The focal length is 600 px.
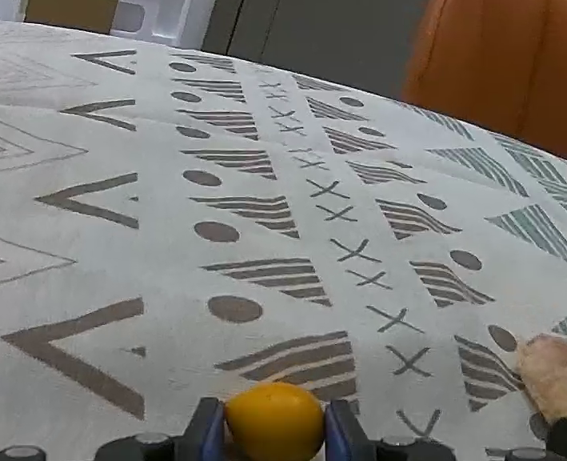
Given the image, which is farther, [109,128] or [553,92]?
[553,92]

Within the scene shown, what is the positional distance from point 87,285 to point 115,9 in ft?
4.82

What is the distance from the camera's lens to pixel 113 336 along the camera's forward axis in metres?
0.17

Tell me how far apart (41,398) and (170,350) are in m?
0.04

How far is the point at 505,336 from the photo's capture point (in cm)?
24.6

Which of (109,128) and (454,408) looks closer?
(454,408)

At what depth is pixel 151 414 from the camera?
162mm

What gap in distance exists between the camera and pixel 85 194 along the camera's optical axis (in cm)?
23.6

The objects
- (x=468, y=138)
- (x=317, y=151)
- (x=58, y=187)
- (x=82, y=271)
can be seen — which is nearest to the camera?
(x=82, y=271)

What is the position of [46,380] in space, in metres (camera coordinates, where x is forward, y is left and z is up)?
(0.155, 0.067, -0.042)

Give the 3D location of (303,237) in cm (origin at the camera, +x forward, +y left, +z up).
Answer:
(26.0, -0.9, -0.3)

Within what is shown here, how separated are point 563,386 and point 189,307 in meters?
0.15

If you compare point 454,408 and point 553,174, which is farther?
point 553,174

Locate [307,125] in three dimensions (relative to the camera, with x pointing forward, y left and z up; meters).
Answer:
(0.368, -0.015, 0.066)

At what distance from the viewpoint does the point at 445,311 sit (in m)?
0.24

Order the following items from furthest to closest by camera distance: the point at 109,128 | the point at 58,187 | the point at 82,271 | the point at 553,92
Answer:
1. the point at 553,92
2. the point at 109,128
3. the point at 58,187
4. the point at 82,271

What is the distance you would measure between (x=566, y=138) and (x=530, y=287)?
598 millimetres

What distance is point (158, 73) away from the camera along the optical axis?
36.7cm

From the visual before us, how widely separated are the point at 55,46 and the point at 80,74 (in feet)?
0.17

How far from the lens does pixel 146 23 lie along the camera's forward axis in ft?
4.99

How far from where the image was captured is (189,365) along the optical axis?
0.583 feet

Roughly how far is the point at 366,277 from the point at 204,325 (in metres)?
0.08

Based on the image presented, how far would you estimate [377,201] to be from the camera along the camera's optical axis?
0.30m
